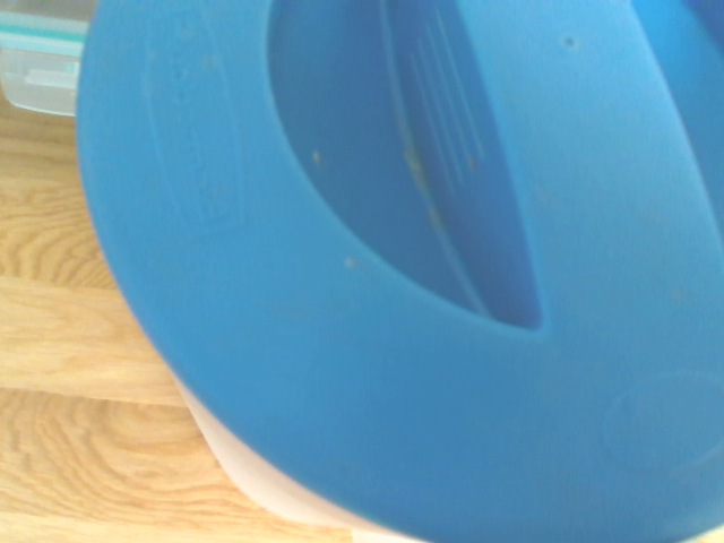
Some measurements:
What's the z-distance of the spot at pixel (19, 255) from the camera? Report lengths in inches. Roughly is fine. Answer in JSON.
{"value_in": 13}

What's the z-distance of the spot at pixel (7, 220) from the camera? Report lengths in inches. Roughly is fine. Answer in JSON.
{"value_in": 13}

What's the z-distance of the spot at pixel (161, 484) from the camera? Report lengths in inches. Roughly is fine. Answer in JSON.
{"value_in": 12}

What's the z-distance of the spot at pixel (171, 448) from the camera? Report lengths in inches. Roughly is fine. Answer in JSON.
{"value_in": 12}

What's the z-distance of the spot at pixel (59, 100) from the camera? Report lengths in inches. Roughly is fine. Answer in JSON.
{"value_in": 13}

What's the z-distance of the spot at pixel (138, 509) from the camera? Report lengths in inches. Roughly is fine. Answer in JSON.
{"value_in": 12}

